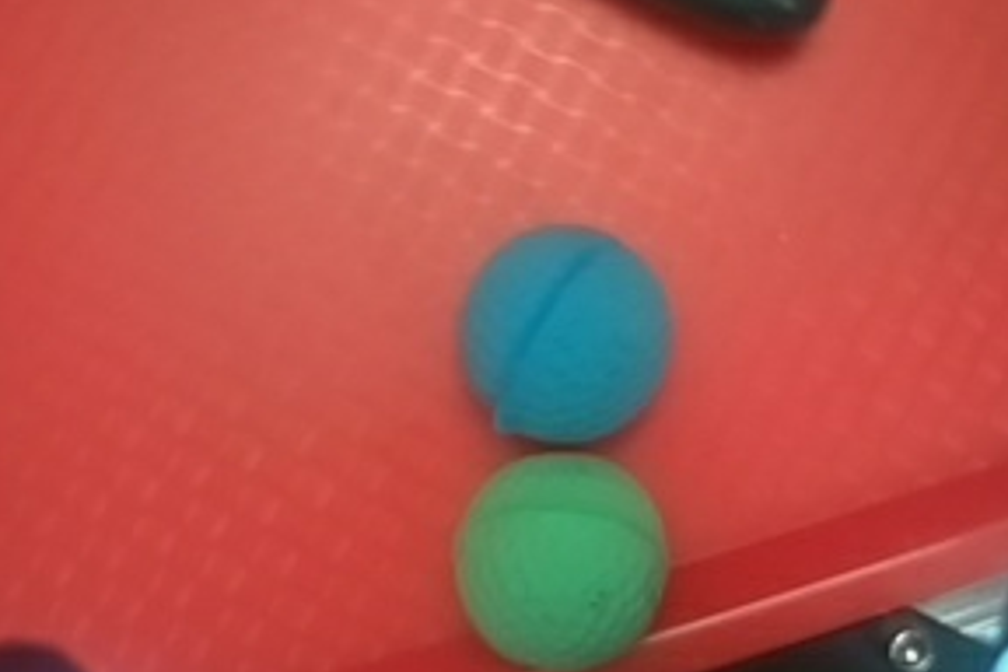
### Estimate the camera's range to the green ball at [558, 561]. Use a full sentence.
Along the camera's viewing axis, the green ball at [558, 561] is 8 inches out.

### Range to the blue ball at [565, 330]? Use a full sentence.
The estimated depth of the blue ball at [565, 330] from the camera is 8 inches.

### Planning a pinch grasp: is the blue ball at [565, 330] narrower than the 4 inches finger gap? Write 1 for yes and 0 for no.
1

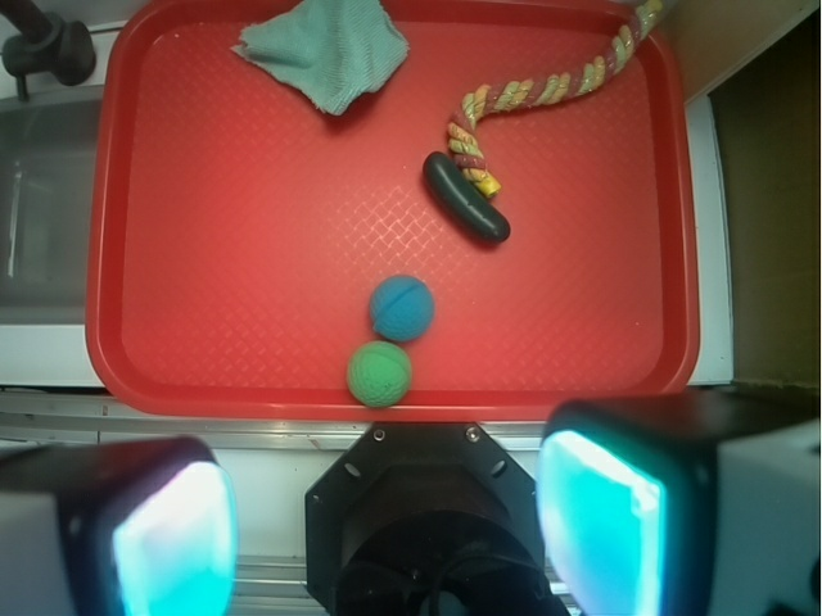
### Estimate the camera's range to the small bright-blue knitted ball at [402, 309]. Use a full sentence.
Along the camera's viewing axis, the small bright-blue knitted ball at [402, 309] is 10 inches out.

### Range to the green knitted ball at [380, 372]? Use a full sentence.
The estimated depth of the green knitted ball at [380, 372] from the camera is 10 inches.

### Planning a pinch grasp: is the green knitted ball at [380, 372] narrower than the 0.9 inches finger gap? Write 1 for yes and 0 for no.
0

